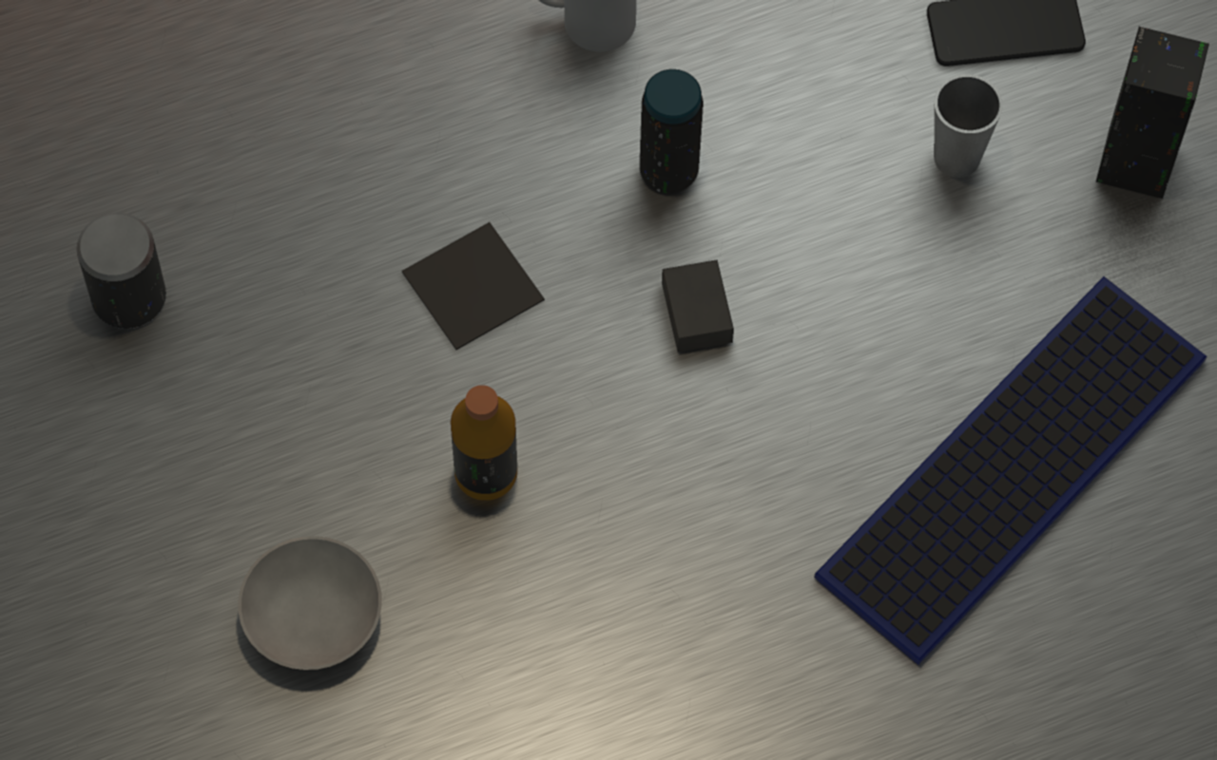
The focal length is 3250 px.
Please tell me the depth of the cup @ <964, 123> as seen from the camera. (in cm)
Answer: 326
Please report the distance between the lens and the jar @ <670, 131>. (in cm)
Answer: 314
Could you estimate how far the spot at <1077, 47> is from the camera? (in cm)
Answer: 333
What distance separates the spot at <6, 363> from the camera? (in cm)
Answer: 317
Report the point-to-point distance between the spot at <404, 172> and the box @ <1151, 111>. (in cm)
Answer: 74
